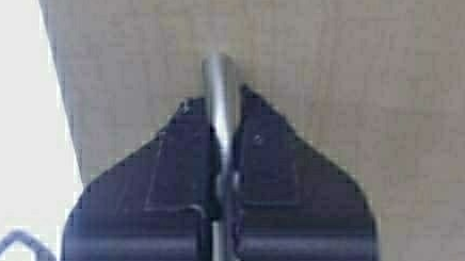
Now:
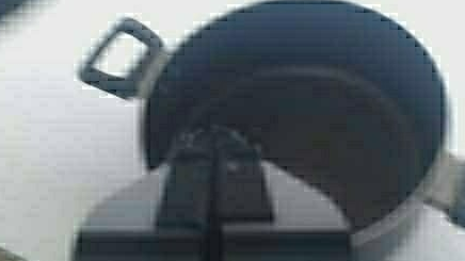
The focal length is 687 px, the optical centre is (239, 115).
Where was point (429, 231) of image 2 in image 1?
out of view
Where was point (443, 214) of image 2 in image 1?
out of view
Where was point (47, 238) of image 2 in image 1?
out of view
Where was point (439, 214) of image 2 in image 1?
out of view
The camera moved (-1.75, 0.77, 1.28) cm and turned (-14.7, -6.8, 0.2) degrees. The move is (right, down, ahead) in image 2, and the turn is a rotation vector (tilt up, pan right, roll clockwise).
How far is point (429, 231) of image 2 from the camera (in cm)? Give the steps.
Same point in image 1: out of view, so can't triangulate
Depth: about 51.6 cm
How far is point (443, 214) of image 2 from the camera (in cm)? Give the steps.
Same point in image 1: out of view, so can't triangulate
Depth: about 52.0 cm
